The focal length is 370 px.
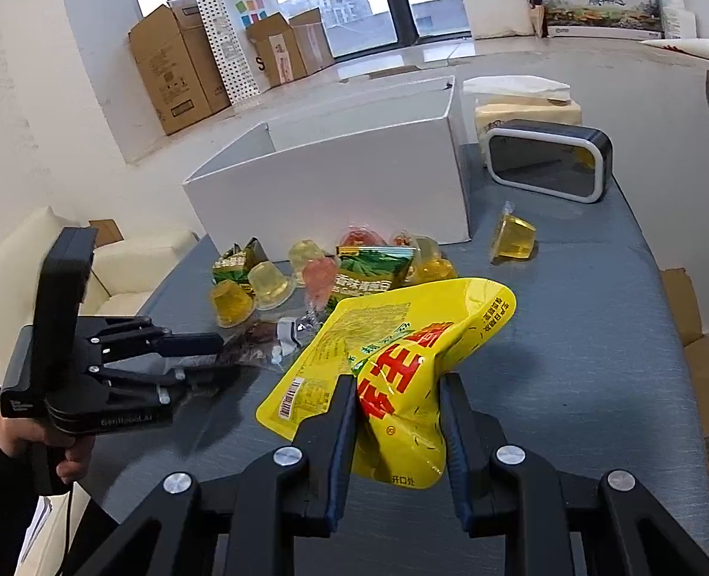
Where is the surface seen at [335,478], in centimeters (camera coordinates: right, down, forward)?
(-0.5, 4.2, 7.4)

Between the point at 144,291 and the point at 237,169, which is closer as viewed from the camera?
the point at 237,169

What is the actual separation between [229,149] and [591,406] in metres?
0.470

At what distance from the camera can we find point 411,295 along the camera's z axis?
0.151 metres

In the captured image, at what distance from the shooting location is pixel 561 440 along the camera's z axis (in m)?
0.166

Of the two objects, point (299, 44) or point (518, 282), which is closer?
point (518, 282)

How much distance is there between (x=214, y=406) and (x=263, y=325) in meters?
0.085

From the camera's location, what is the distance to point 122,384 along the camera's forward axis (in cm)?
19.6

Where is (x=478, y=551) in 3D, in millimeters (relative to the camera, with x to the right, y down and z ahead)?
(56, 129, 139)

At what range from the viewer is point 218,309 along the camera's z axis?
0.338 meters

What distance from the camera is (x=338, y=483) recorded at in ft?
0.240

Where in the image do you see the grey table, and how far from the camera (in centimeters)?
(582, 356), 19.9 centimeters

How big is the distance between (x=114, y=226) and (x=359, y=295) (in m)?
1.231

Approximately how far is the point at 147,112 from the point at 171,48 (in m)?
0.223

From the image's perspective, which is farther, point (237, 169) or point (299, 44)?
point (299, 44)

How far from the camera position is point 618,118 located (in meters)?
0.450

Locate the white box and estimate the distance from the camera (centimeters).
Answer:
(336,176), 31.2 centimeters

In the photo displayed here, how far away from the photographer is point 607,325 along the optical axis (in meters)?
0.207

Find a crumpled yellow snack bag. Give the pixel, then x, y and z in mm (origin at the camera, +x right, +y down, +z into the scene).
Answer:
[396, 350], at (14, 20, 119)

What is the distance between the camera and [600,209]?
0.299 metres
